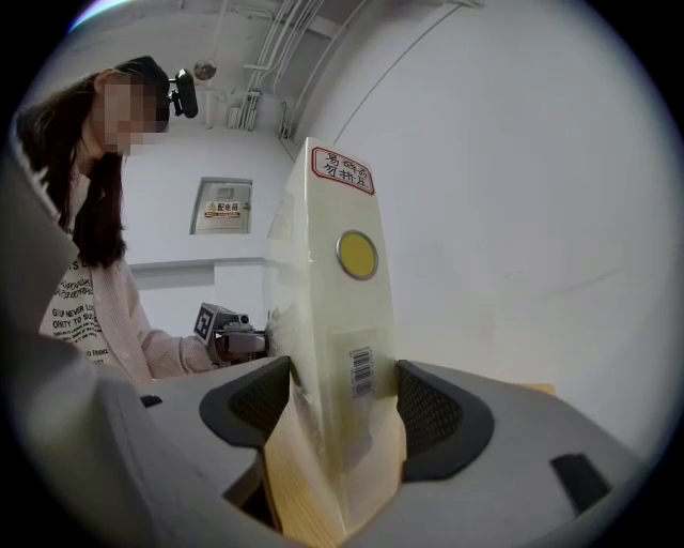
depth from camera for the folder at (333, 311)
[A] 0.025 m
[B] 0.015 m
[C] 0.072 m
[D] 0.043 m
C
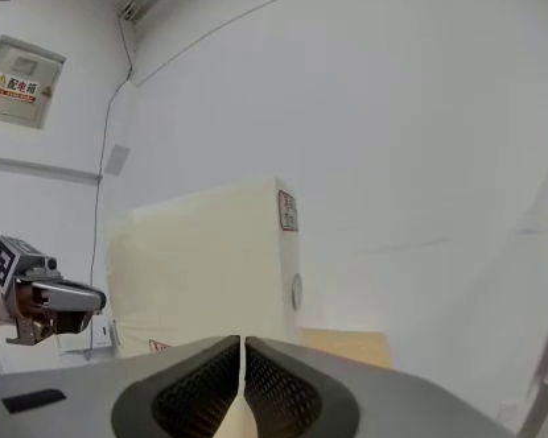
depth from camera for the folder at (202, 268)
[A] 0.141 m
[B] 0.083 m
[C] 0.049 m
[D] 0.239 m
A
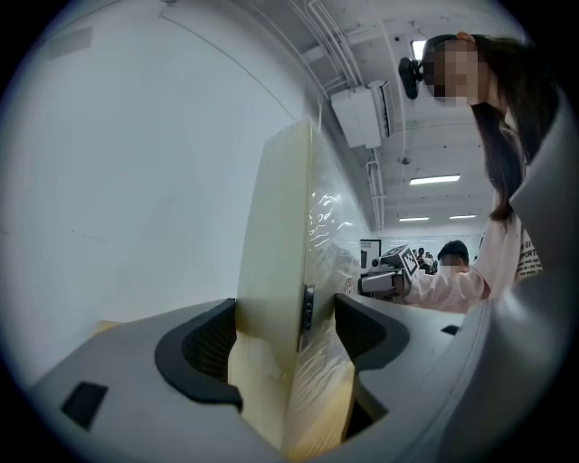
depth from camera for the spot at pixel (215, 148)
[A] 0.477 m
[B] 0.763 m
A
